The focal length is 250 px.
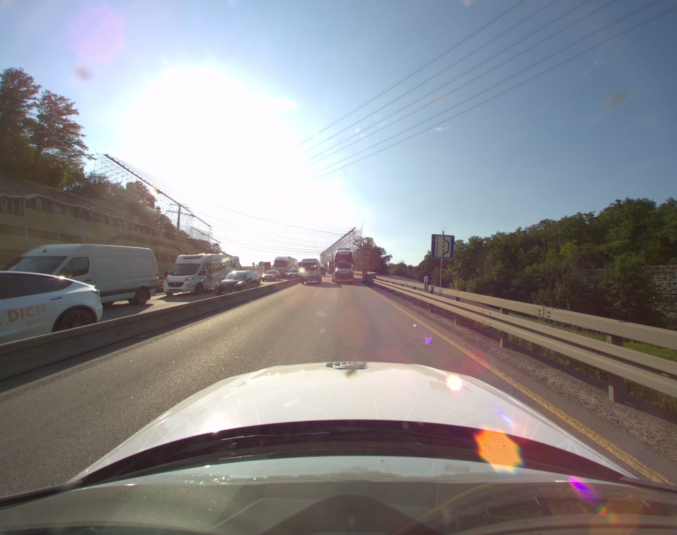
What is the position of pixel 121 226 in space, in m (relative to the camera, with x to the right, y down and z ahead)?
(-55.77, -9.68, 63.60)

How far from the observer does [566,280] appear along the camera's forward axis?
5209 cm

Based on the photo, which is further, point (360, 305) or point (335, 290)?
point (335, 290)

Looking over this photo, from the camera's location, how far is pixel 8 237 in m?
38.9

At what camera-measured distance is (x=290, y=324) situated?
23.4 ft

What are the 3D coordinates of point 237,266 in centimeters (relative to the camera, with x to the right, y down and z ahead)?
(-927, 8, 2221)

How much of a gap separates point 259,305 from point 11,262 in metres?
54.6

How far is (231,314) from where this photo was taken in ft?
29.3

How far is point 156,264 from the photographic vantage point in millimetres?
12843

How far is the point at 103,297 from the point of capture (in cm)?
636

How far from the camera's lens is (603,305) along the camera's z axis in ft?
158

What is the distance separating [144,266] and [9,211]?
5216 centimetres

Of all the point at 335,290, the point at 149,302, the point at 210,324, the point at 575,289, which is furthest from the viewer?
the point at 575,289

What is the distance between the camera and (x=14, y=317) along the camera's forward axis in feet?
15.0

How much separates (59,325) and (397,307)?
9218 millimetres

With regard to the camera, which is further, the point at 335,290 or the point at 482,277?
the point at 482,277

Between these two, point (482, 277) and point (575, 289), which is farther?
point (482, 277)

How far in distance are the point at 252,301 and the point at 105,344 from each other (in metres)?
7.69

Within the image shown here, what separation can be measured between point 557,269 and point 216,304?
71.7 meters

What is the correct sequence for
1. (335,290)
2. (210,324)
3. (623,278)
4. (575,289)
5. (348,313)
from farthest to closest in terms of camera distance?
(575,289)
(623,278)
(335,290)
(348,313)
(210,324)

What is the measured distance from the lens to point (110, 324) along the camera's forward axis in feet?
17.5

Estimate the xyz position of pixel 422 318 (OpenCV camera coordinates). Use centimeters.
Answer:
(242, 157, 773)

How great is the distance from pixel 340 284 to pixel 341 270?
1.52 meters
